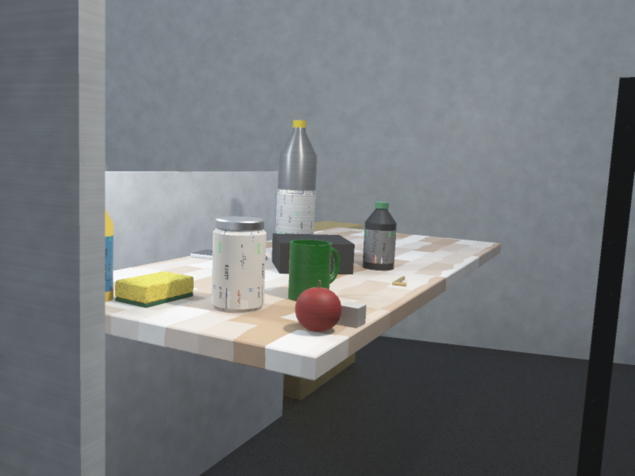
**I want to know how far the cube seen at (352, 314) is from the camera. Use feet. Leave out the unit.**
2.7

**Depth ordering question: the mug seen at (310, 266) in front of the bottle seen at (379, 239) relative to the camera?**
yes

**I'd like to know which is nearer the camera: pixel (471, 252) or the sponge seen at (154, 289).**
sponge seen at (154, 289)

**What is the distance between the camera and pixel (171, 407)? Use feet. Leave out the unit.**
5.4

